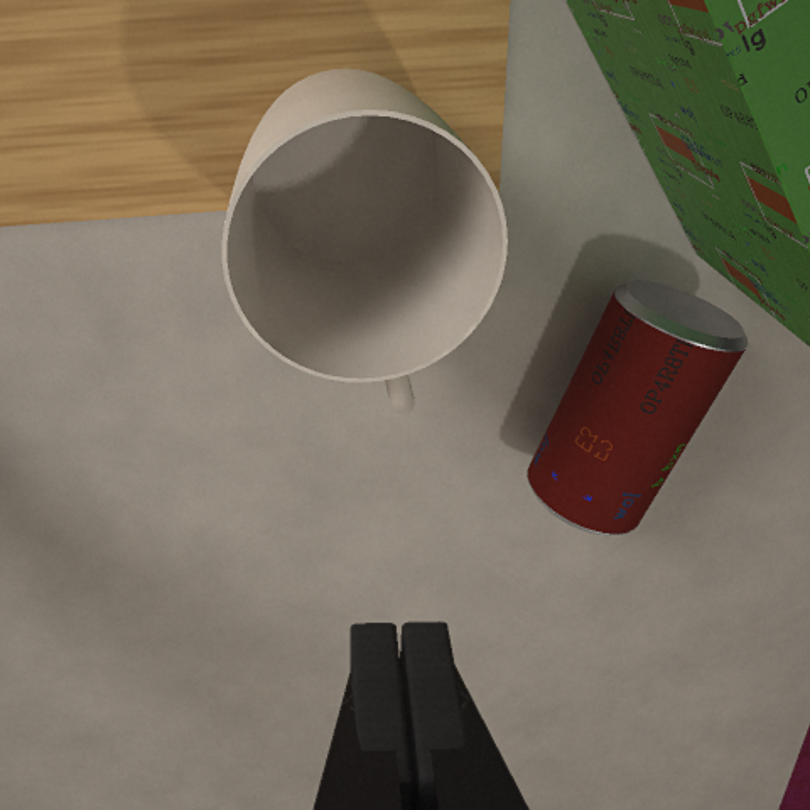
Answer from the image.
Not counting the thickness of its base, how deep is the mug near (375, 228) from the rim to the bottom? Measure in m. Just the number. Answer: 0.102
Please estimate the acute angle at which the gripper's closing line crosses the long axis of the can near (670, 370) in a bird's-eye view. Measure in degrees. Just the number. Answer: 75
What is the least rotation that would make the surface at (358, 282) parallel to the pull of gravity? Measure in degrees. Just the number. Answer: 4
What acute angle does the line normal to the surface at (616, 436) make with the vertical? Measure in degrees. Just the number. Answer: 33
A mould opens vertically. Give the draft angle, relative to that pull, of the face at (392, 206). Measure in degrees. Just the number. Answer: 90
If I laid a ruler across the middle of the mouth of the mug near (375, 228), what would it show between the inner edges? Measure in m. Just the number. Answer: 0.093
